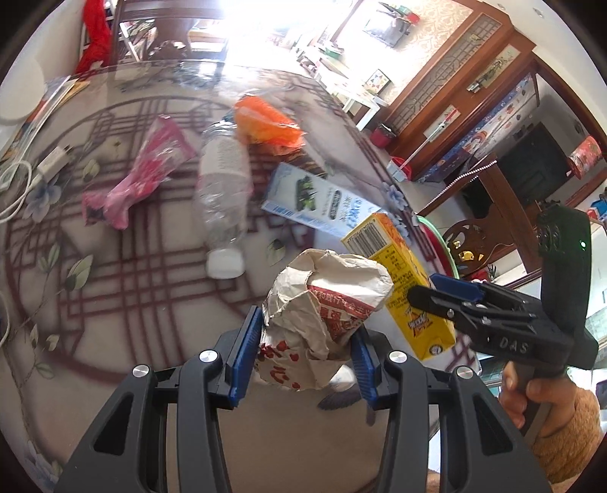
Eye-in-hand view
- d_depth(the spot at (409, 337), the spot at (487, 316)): 6.5 cm.
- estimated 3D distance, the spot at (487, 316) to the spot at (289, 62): 404.5 cm.
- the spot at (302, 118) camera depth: 41.1 cm.
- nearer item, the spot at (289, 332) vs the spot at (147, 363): The spot at (289, 332).
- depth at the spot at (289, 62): 273.1 cm.
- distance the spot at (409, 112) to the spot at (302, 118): 234.8 cm.
